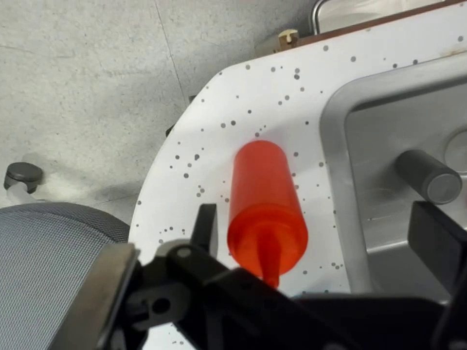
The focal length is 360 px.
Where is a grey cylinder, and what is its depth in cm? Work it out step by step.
Location: (426, 174)
Opposite edges: (417, 192), (438, 160)
Size in pixels = sqrt((438 - 417)^2 + (192 - 160)^2) = 38 px
Actual size: about 2.8 cm
Depth = focal length * actual size / size in pixels = 360 * 2.8 / 38 = 26.5 cm
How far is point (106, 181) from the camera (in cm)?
80.8
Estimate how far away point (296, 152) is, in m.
0.22
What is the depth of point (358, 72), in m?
0.21
